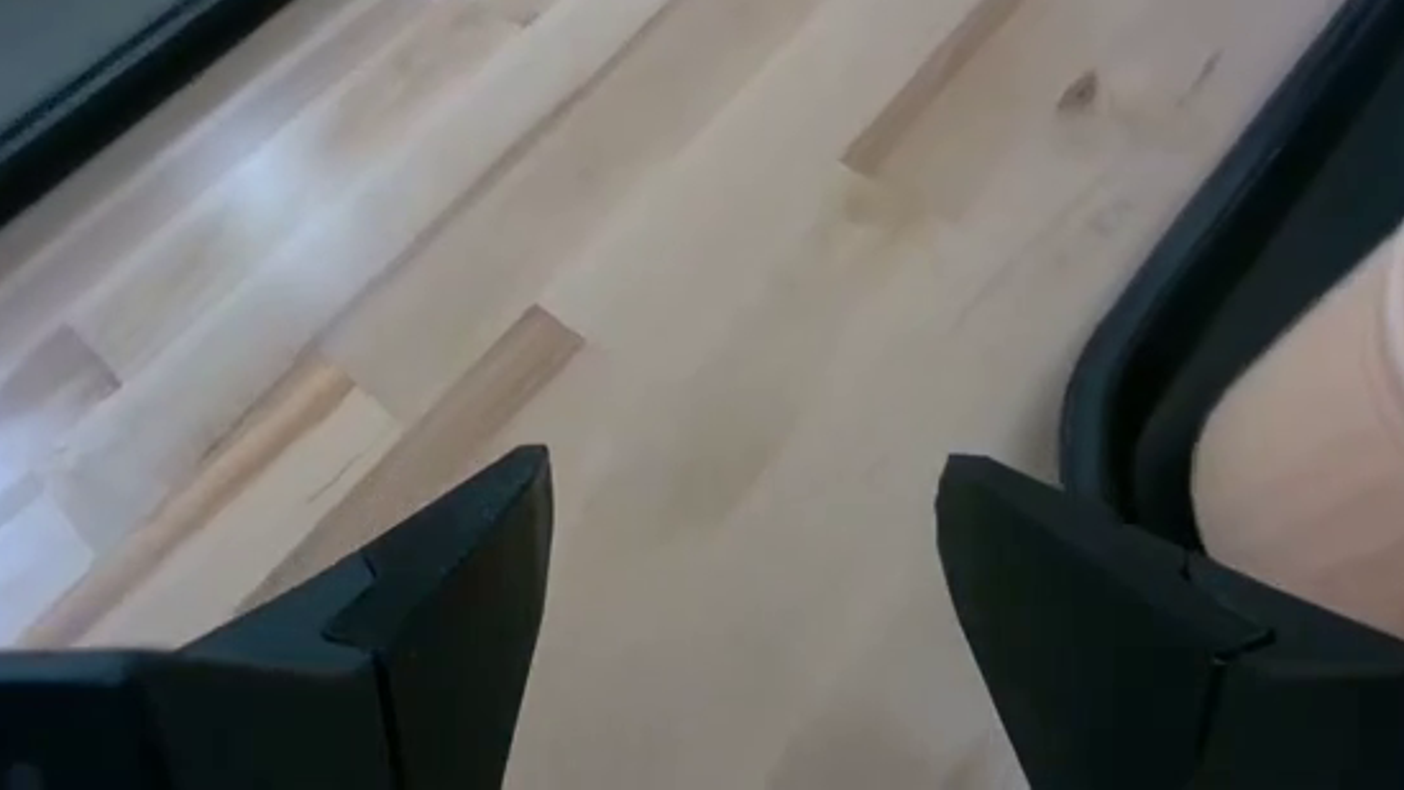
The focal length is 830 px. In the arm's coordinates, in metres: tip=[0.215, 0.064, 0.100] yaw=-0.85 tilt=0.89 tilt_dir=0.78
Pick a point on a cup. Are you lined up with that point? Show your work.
Cup: pixel (1336, 469)
Going straight down, the gripper lands at: (748, 641)
Offset right in the image ≈ 0.097 m
Offset up in the image ≈ 0.011 m
Image right, in the arm's axes = (cos(yaw), sin(yaw)) = (cos(-0.85), sin(-0.85)) = (0.660, -0.751)
Image up, in the arm's axes = (-sin(yaw), cos(yaw)) = (0.751, 0.660)
Move = offset right · image right + offset up · image up = 0.097 · (0.660, -0.751) + 0.011 · (0.751, 0.660) = (0.072, -0.066) m
New position = tip + move = (0.215, 0.064) + (0.072, -0.066) = (0.287, -0.002) m
Distance to move = √(0.072² + (-0.066)²) = 0.098 m
Lined up (within 0.02 m)? 0.098 ≥ 0.02, so no
